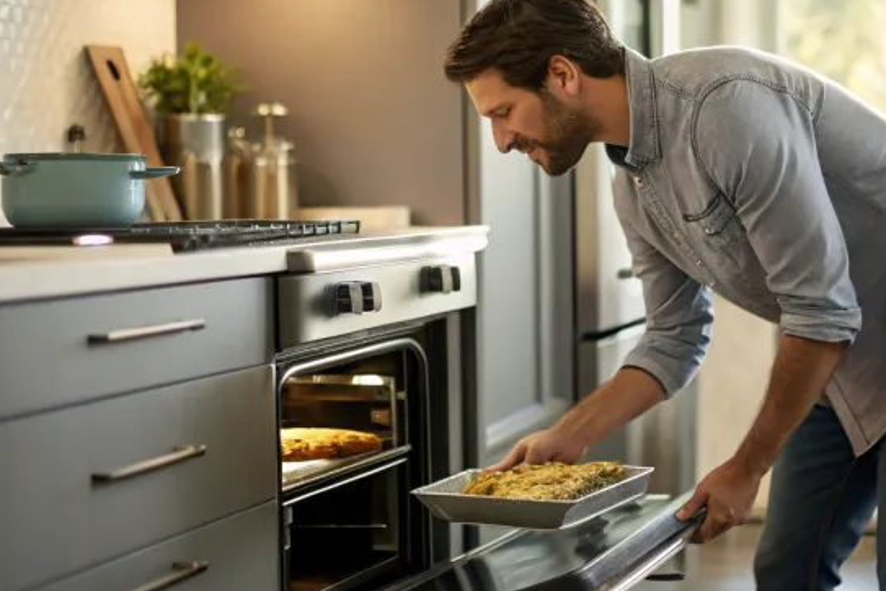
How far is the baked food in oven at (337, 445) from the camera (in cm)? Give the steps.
Opposite edges: (280, 444), (382, 444)
True span: about 15.4 cm
Span in the image = 382 - 280 = 102 px
Focal length: about 1580 px
Distance = focal length * true span / span in the image = 1580 * 15.4 / 102 = 238.5 cm
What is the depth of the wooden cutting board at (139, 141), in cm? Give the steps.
Opposite edges: (101, 44), (170, 221)
True span: about 35.4 cm
Span in the image = sqrt((170 - 101)^2 + (221 - 44)^2) = 190 px
Distance = focal length * true span / span in the image = 1580 * 35.4 / 190 = 294.4 cm
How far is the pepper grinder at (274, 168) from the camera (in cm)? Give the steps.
Opposite edges: (273, 102), (276, 220)
True span: about 21.7 cm
Span in the image = sqrt((276 - 273)^2 + (220 - 102)^2) = 118 px
Distance = focal length * true span / span in the image = 1580 * 21.7 / 118 = 290.6 cm
